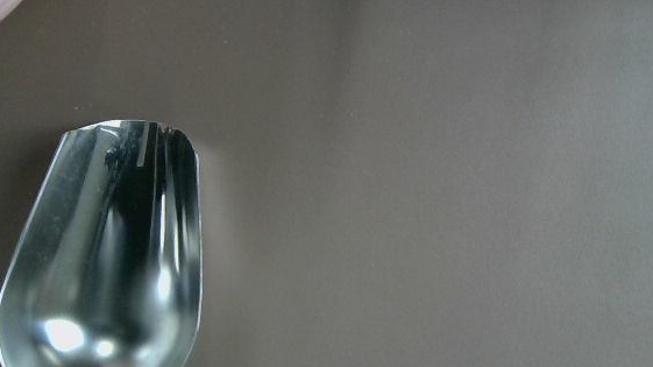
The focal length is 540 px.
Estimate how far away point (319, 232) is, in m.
0.302
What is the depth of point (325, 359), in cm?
30.6
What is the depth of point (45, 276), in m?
0.264
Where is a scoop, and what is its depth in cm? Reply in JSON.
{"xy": [99, 283], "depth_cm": 26.8}
